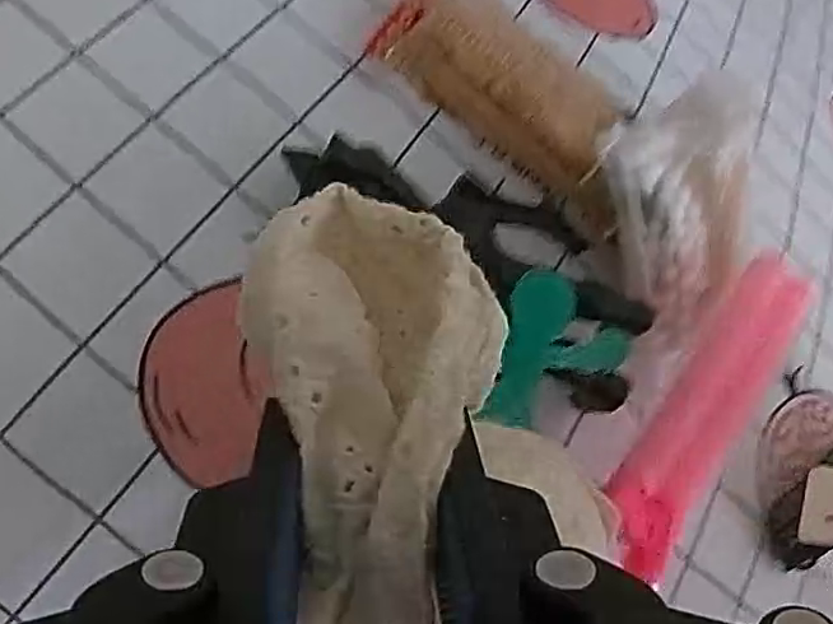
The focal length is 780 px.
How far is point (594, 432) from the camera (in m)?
0.215
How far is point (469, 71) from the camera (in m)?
0.228
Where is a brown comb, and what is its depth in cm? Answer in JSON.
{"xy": [507, 88], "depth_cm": 22.7}
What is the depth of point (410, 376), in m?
0.110
